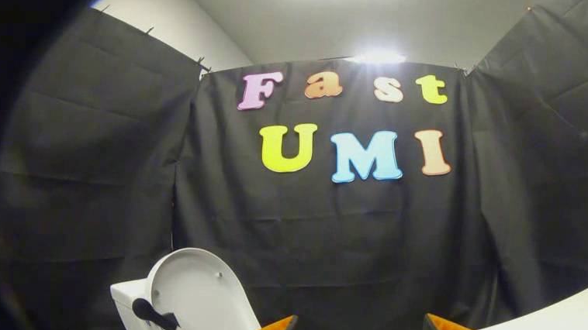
[INFO] lens-to-spot at <158, 206> distance: 4.2 feet
[INFO] lens-to-spot at <334, 291> distance: 3.5 feet
[INFO] lens-to-spot at <495, 96> distance: 3.2 feet
[INFO] lens-to-spot at <450, 53> distance: 7.1 feet
[INFO] lens-to-spot at <282, 316> distance: 3.6 feet
[INFO] lens-to-spot at <249, 87> distance: 5.5 feet
[INFO] the spot at <216, 122> z distance from camera: 5.2 feet
